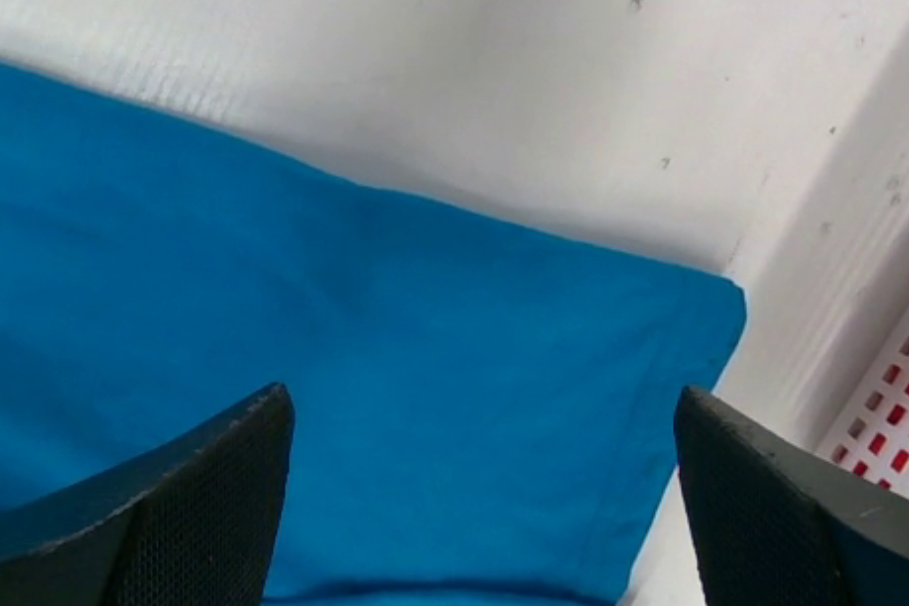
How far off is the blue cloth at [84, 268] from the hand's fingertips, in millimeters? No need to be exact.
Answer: 128 millimetres.
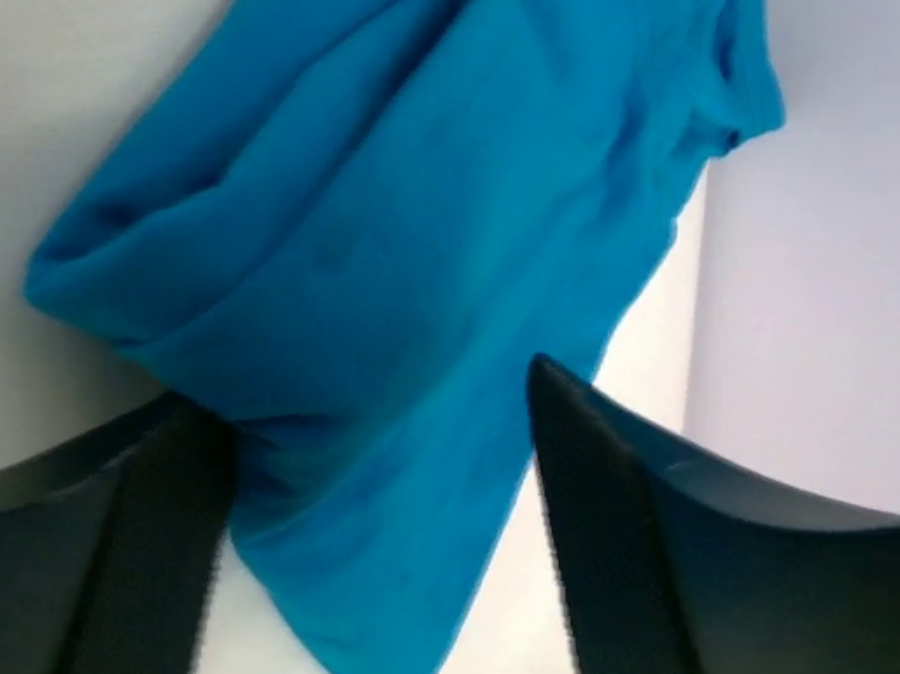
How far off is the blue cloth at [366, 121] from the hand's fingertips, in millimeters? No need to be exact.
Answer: 51 millimetres.
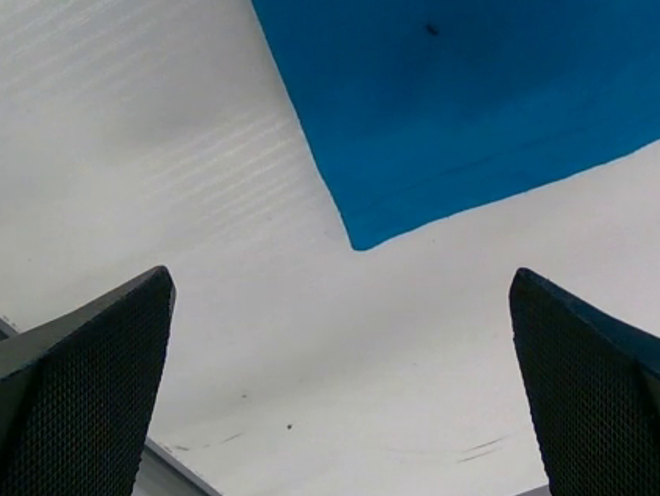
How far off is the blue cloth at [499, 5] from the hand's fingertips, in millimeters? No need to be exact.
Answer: 89 millimetres.
